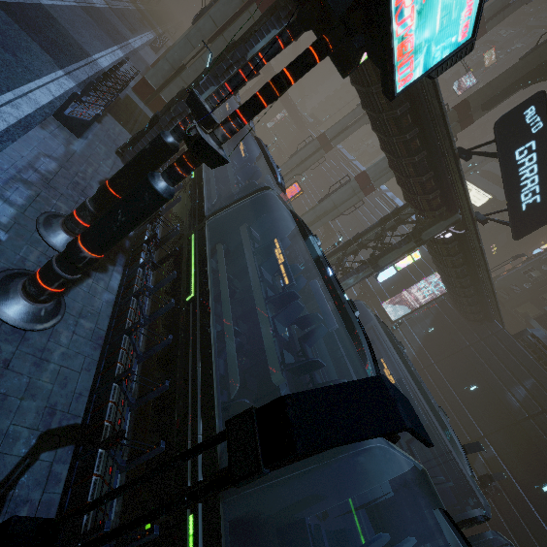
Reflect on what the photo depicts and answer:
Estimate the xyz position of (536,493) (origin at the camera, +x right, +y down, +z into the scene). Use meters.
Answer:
(16.27, 13.54, 20.03)

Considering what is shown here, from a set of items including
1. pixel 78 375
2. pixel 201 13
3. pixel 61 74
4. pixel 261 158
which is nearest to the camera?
pixel 78 375

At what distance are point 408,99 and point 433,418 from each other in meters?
23.2

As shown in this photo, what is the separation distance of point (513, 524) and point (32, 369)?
27215mm

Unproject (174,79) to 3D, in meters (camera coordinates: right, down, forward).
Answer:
(-6.38, -12.48, 19.31)

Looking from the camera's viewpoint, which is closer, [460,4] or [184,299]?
[460,4]

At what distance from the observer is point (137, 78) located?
72.1 ft

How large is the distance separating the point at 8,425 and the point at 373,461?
19.2 ft

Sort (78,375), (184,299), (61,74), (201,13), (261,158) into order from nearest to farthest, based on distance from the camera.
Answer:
1. (78,375)
2. (184,299)
3. (61,74)
4. (201,13)
5. (261,158)

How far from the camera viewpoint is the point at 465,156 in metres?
14.4

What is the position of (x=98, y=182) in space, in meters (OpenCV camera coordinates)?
(-6.15, -3.20, 10.67)

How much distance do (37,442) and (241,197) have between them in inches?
341

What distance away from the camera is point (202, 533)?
4.91 m

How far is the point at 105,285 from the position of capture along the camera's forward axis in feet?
27.3

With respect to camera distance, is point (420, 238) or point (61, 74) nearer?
point (61, 74)

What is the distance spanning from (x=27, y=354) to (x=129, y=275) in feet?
11.2

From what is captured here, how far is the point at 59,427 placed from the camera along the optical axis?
5568 millimetres

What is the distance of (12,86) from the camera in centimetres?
956

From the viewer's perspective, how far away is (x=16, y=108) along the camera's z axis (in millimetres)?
9208

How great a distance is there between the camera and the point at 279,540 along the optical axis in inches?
261

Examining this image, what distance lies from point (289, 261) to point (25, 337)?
23963 millimetres

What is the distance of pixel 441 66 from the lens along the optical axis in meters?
5.08
